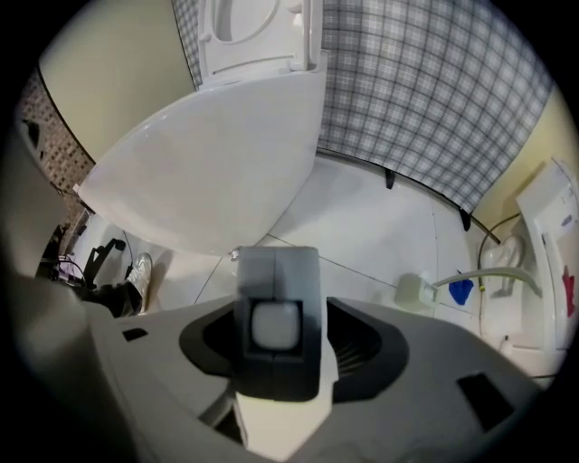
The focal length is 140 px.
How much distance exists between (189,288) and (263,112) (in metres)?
0.57

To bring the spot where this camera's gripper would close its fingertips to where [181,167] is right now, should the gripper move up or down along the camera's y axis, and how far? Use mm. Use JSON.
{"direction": "up", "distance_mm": 139}

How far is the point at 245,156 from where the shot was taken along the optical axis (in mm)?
225

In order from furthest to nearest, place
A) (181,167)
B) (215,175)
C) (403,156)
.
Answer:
(403,156)
(215,175)
(181,167)

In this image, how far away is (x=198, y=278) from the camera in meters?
0.42

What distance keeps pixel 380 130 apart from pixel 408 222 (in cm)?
41.6

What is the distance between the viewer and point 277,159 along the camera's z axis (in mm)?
297

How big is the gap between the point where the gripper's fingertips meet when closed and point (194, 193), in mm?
206

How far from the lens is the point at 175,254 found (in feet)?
1.55

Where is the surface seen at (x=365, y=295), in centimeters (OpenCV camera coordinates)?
(24.0, 20.6, 37.5)

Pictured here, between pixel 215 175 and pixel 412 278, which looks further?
pixel 412 278

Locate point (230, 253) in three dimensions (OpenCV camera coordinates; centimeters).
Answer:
(-18.3, 7.3, 39.6)

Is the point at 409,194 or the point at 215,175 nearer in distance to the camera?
the point at 215,175

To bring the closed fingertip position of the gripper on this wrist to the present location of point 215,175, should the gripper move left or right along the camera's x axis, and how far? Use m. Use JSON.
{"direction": "left", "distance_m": 0.116}

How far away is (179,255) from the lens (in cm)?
47.0

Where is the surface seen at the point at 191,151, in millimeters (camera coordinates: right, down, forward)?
(-132, -105, 145)

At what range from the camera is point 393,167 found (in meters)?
0.55

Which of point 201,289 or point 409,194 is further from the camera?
point 409,194

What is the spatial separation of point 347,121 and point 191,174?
0.65 m

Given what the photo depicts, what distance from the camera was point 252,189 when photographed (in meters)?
0.29

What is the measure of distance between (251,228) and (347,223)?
1.159ft

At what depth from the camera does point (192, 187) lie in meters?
0.18

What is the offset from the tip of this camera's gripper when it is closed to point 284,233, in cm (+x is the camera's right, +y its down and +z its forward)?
(-1.3, -3.9, 38.9)

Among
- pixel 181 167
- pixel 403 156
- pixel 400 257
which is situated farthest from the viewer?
pixel 403 156

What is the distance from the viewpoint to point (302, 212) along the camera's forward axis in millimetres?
537

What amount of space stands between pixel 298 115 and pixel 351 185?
1.408ft

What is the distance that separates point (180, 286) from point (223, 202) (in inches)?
16.51
